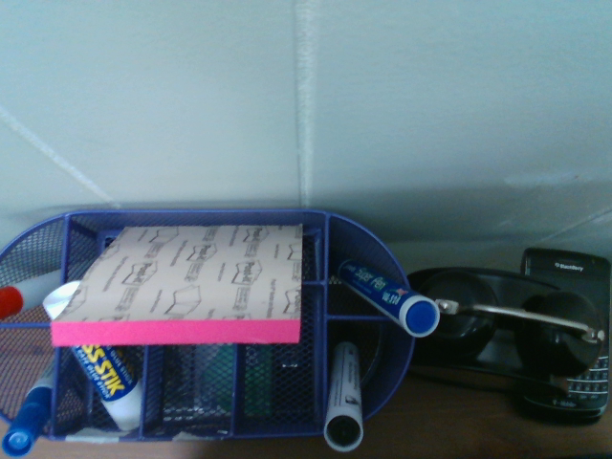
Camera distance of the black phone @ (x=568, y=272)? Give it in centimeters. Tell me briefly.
The camera sees the black phone @ (x=568, y=272) at a depth of 38.8 cm.

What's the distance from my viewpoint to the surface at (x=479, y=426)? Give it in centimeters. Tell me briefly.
The surface at (x=479, y=426) is at a depth of 38.3 cm.

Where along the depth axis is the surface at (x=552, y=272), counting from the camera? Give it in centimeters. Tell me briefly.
The estimated depth of the surface at (x=552, y=272) from the camera is 38.8 cm.

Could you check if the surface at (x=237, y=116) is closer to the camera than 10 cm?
No

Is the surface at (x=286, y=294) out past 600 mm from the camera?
No

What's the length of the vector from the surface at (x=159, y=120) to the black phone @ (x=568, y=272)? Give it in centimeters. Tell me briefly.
The distance of the surface at (x=159, y=120) from the black phone @ (x=568, y=272) is about 29.9 cm.

